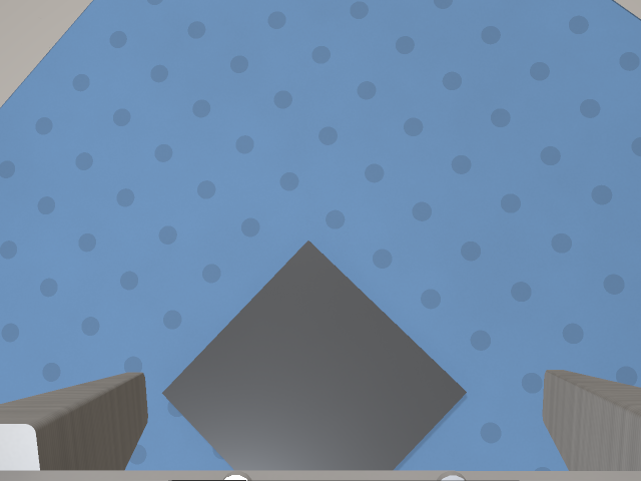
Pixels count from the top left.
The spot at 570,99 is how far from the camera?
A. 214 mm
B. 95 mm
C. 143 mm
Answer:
A
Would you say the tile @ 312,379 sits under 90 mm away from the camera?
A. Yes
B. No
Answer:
B
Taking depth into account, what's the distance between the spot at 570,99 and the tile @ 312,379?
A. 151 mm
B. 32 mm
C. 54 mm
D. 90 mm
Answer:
A
